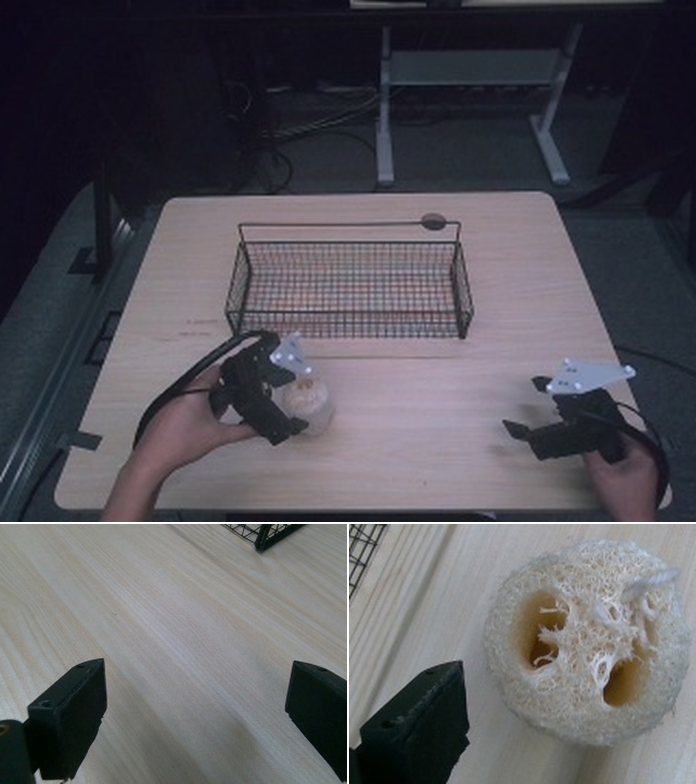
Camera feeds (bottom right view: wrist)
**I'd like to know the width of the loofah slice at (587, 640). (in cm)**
5.8 cm

